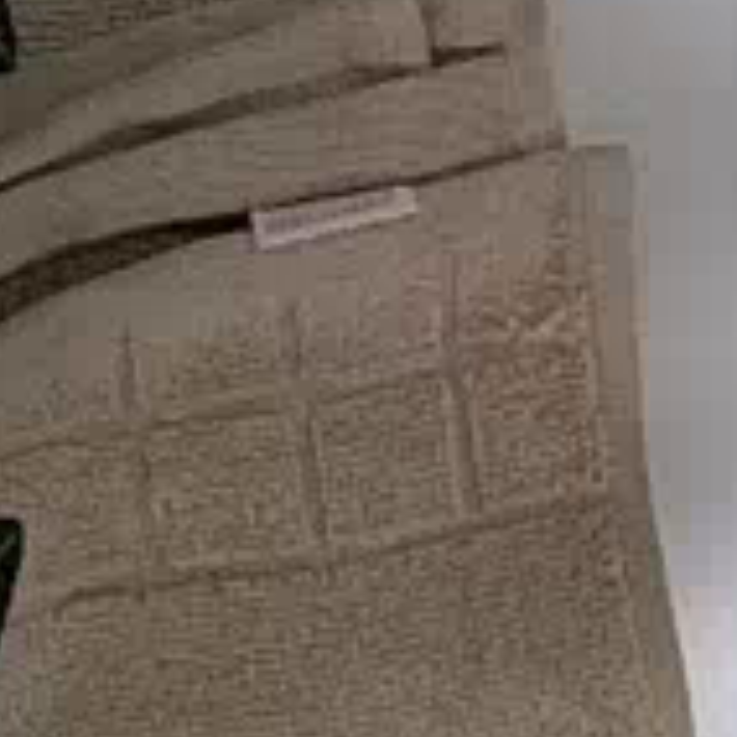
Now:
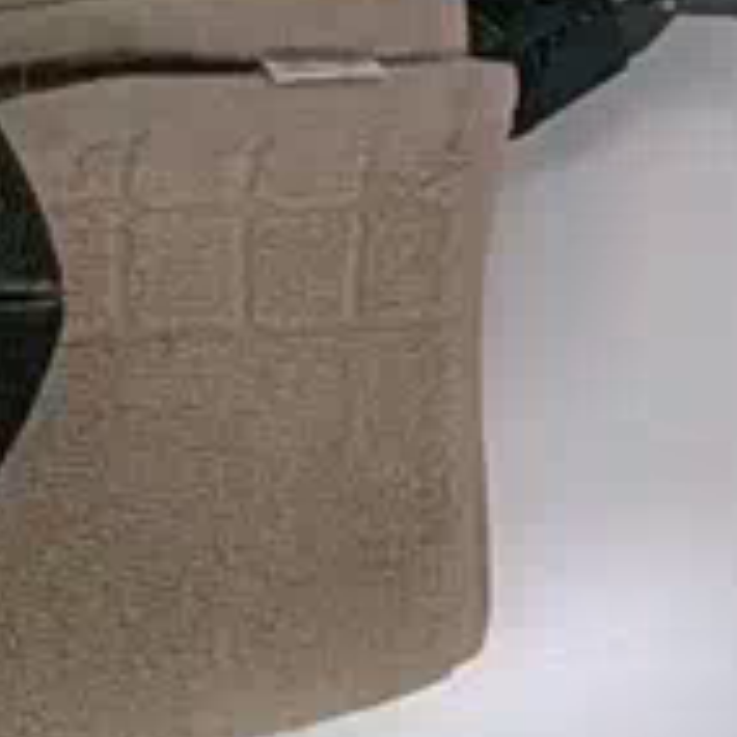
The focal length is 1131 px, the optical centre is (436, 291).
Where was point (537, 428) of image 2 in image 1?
[721, 504]
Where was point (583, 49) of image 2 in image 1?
moved
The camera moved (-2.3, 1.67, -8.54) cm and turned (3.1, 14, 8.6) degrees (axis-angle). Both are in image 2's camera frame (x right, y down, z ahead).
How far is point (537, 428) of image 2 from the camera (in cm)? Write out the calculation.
In image 1: (721, 504)
Lens distortion: small
Corrected for the turn = (721, 504) rotated by (-3.1, -14, -8.6) degrees = (473, 536)
Shift in y = 536 − 428 = 108 px
Pixels from centre = 536 − 291 = 245 px
Depth = (focal length × move down − pixels from centre × move ahead) ÷ shift = (1131 × 1.67 − 245 × (-8.54)) ÷ 108 = (1888.77 − (-2092.3)) ÷ 108 = 3981.07 ÷ 108 = 36.9 cm
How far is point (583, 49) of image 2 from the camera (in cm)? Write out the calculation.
In image 1: it moved, so can't triangulate
Estimated depth ≈ 29.3 cm
